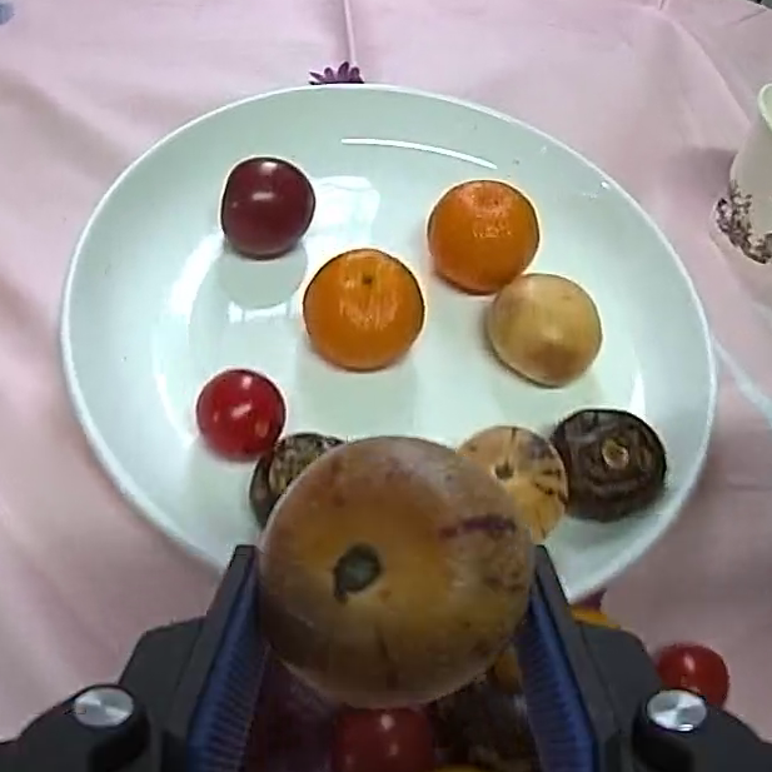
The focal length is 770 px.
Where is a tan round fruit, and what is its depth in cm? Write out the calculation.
Pixel: (546, 327)
Opposite edges: (494, 294), (594, 361)
Apparent size = sqrt((594 - 494)^2 + (361 - 294)^2) = 120 px
True size: about 4.7 cm
Distance = focal length * true size / apparent size = 770 * 4.7 / 120 = 30.2 cm
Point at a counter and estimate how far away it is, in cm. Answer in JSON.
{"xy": [135, 49], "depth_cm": 37.8}
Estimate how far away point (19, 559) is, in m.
0.23
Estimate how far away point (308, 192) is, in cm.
30.8
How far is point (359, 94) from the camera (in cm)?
35.3
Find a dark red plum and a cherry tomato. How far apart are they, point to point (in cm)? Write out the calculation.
Dark red plum: pixel (268, 208), depth: about 29.8 cm
Cherry tomato: pixel (240, 412), depth: about 24.9 cm
Offset in the image plane: about 7.8 cm
Depth offset = 29.8 - 24.9 = 4.9 cm
Total distance = sqrt(offset in the image plane^2 + depth offset^2) = sqrt(7.8^2 + 4.9^2) = 9.2 cm
